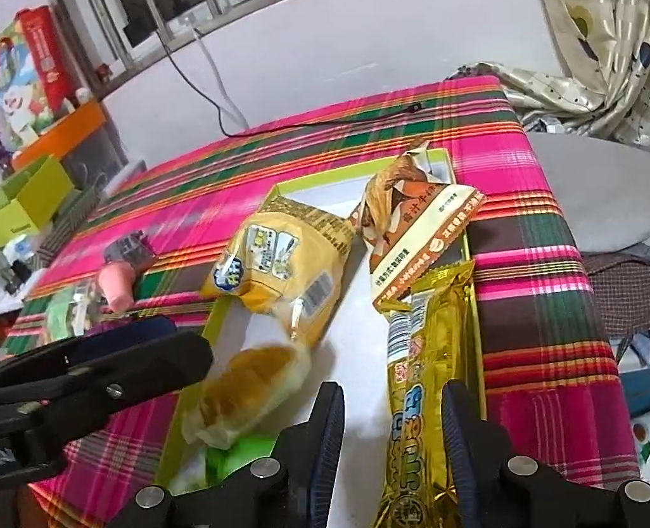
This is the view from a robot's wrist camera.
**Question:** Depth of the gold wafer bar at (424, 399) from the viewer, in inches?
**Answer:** 5.1 inches.

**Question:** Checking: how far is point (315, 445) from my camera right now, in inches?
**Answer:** 3.4 inches.

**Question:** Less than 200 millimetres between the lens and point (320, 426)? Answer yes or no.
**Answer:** Yes.

